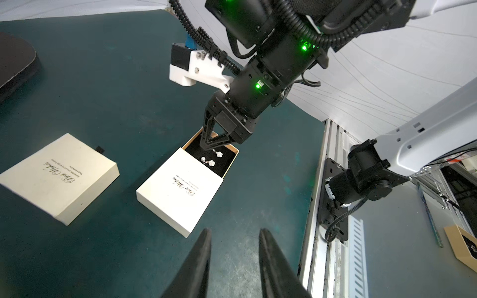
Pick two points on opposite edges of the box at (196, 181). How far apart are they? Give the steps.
True size ≈ 8.8 cm
Endpoints: (167, 159), (214, 195)
Size in pixels = √((214 − 167)² + (195 − 159)²) = 59 px
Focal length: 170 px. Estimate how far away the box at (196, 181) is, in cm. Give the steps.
Depth = focal length × true size ÷ size in pixels = 170 × 8.8 ÷ 59 = 25.4 cm
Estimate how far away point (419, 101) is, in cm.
46.9
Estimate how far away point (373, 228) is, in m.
0.389
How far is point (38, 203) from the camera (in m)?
0.179
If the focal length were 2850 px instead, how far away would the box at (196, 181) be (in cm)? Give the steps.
Depth = focal length × true size ÷ size in pixels = 2850 × 8.8 ÷ 59 = 425.1 cm
